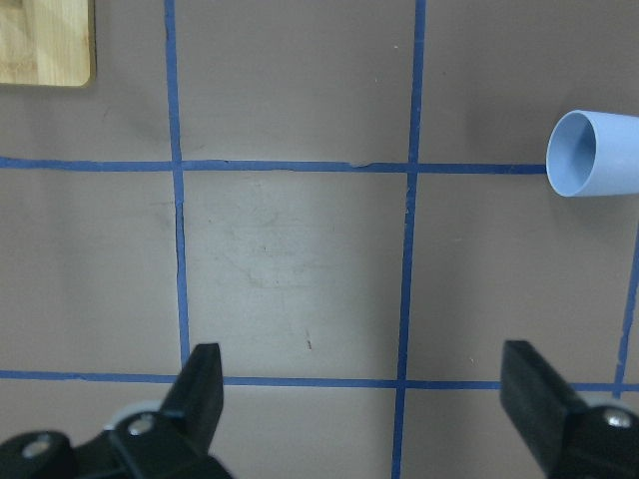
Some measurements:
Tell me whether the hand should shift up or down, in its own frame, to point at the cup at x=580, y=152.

Up

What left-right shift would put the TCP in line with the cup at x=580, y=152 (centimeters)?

Right: 22.7 centimeters

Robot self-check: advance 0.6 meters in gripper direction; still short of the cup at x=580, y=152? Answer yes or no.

No

